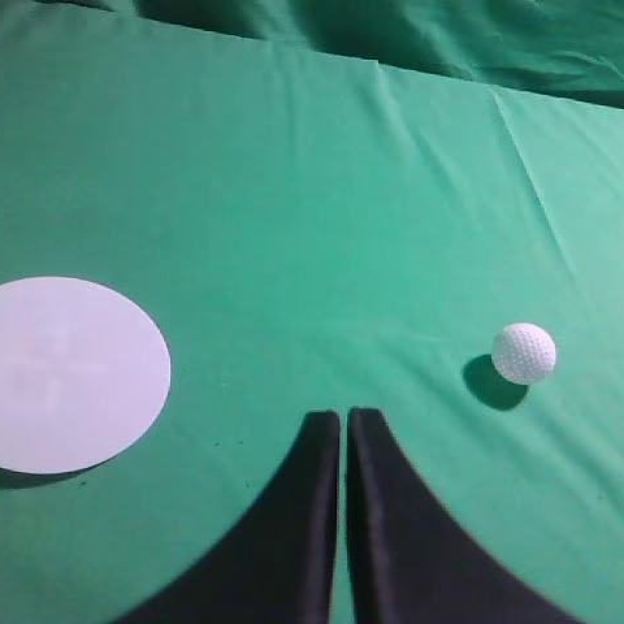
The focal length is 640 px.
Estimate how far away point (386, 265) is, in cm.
47.4
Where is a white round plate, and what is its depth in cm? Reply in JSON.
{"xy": [48, 369], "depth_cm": 34.3}
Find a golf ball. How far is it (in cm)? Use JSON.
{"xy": [523, 347], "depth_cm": 40.1}
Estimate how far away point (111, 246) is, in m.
0.422
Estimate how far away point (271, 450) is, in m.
0.352
